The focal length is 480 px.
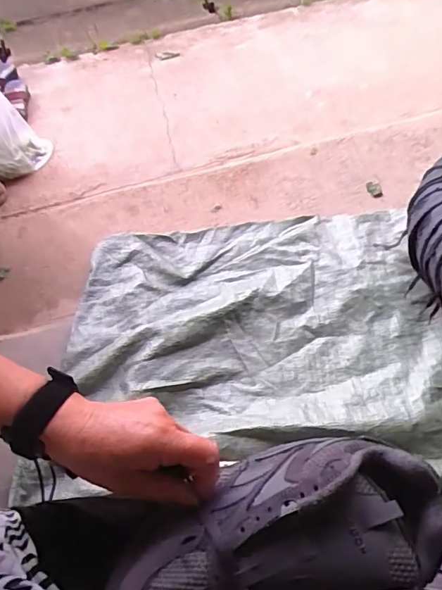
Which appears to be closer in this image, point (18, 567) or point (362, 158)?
point (18, 567)

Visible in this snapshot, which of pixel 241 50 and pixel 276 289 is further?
pixel 241 50

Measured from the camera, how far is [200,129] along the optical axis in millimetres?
1489

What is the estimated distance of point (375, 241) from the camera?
1.068 metres

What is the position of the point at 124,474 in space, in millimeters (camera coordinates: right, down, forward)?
(-70, 132, 345)

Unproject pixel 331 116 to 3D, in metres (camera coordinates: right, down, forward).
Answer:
(0.320, -0.518, 1.470)

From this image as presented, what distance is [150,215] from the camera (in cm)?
114.4

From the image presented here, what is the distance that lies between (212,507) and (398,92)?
1.505 m

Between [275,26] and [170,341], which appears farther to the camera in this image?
[275,26]

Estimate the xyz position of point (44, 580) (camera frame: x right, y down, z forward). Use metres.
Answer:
(-0.132, 0.214, 0.346)

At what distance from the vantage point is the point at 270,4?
1.968 metres

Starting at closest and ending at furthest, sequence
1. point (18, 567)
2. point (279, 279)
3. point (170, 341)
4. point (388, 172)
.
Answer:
point (18, 567)
point (170, 341)
point (279, 279)
point (388, 172)

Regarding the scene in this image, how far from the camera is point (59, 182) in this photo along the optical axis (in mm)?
1254

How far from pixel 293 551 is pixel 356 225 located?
885mm

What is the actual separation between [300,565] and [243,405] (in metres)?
0.544

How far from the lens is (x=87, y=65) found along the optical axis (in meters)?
1.582

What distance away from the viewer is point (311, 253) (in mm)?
1042

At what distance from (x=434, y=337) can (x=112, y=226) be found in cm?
71.5

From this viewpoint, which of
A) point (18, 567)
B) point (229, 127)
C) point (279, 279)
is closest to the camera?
point (18, 567)

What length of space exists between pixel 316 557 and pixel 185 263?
789 millimetres

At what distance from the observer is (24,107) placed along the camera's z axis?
1451 mm

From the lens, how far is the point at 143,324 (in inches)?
36.37

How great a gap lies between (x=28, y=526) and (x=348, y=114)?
4.672 feet
